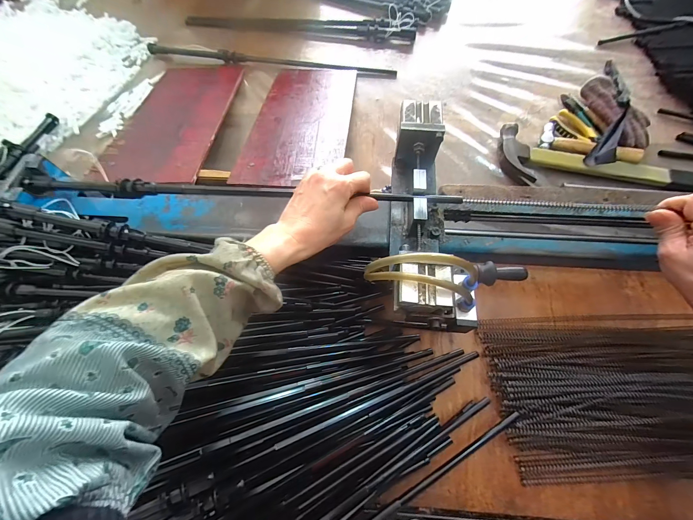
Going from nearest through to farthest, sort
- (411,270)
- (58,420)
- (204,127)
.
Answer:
1. (58,420)
2. (411,270)
3. (204,127)

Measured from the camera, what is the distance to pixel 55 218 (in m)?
0.359

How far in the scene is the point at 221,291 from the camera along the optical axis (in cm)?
22.4

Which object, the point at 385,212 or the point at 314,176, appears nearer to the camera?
the point at 314,176

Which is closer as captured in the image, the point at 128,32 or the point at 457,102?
the point at 457,102

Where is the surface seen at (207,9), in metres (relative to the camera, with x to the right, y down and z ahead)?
(-0.344, -0.622, 0.730)

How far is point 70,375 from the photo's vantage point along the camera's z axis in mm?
162

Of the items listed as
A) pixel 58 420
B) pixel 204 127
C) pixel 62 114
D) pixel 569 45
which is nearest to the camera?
pixel 58 420

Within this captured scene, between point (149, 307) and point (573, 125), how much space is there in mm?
728

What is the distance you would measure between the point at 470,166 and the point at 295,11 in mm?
581

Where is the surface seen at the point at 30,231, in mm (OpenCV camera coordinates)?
(-399, -36, 372)

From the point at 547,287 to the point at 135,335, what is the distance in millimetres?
555

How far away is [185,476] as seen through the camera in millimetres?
289

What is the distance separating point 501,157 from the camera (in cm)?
53.1

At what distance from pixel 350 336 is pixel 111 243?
1.084ft

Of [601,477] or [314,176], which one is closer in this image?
[314,176]

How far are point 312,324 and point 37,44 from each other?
0.899 m

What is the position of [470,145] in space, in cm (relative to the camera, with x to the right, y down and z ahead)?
(23.3, -21.5, 55.3)

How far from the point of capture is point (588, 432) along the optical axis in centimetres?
39.9

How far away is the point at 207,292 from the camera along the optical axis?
0.726 ft

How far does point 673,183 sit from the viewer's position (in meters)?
0.493

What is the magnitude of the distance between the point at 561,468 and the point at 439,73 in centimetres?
73.3

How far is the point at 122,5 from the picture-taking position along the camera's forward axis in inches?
30.31
